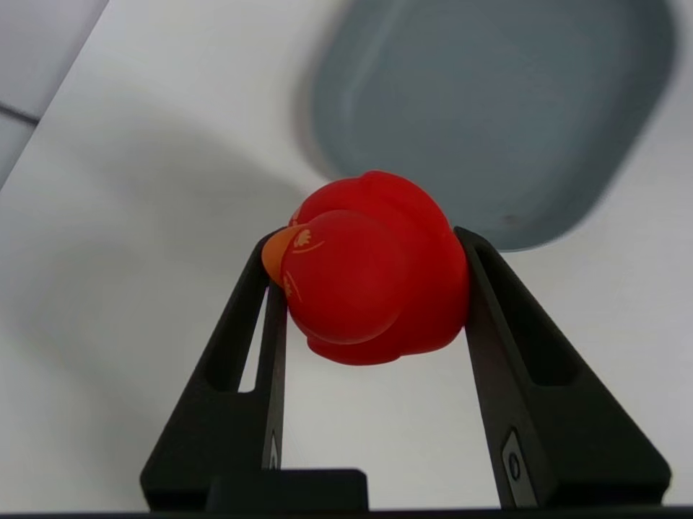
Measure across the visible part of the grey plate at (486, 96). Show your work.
Actual size ≈ 15.1 cm
Edges: (312, 125), (642, 125)
Apparent size = 642 - 312 = 330 px
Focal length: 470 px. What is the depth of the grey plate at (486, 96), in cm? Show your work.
Distance from the camera = focal length * actual size / apparent size = 470 * 15.1 / 330 = 21.5 cm
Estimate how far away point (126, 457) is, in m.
0.26
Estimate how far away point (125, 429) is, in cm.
25.6
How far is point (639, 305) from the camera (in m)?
0.20
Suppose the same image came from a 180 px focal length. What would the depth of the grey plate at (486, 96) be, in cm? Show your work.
Distance from the camera = focal length * actual size / apparent size = 180 * 15.1 / 330 = 8.2 cm
